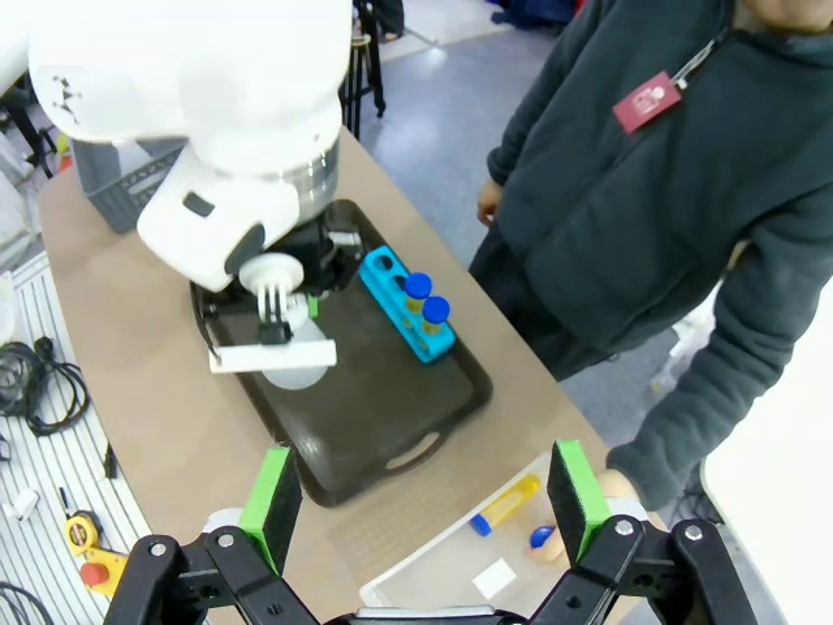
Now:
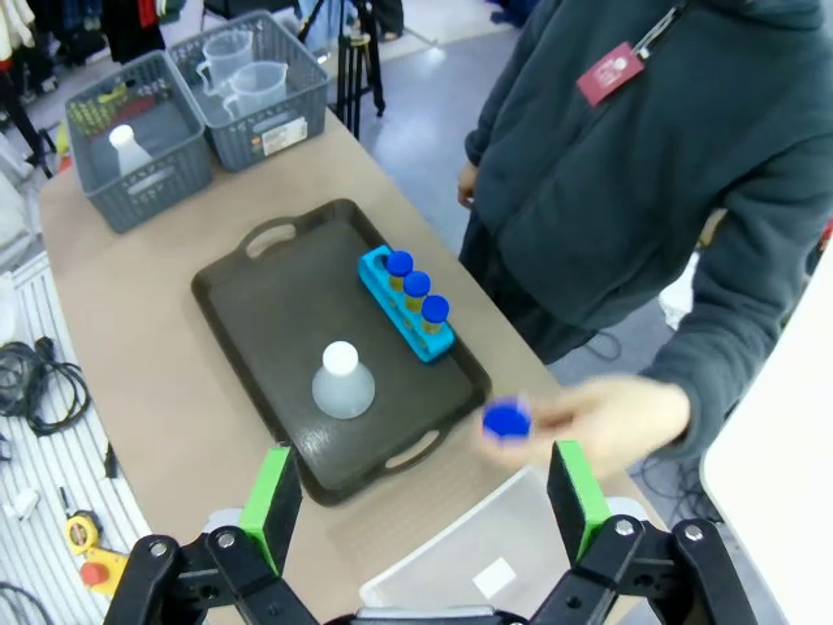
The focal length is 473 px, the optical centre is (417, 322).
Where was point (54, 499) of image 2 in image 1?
[53, 499]
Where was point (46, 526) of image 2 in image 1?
[45, 526]
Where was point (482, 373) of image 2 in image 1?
[482, 373]
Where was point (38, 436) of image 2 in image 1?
[37, 437]
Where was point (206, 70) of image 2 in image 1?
hidden
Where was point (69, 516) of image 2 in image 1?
[69, 516]
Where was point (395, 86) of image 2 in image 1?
[395, 86]
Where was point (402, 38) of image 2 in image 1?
[403, 38]
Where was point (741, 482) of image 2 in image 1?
[741, 483]
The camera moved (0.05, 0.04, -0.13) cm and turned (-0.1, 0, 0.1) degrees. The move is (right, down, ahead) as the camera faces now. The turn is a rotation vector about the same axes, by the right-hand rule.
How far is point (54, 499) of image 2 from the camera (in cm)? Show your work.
Same point in image 1: (53, 499)
Lens distortion: too large to triangulate
Depth by eye ≈ 62.2 cm
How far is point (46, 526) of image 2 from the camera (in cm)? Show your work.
Same point in image 1: (45, 526)
Lens distortion: too large to triangulate
Depth by eye ≈ 59.9 cm
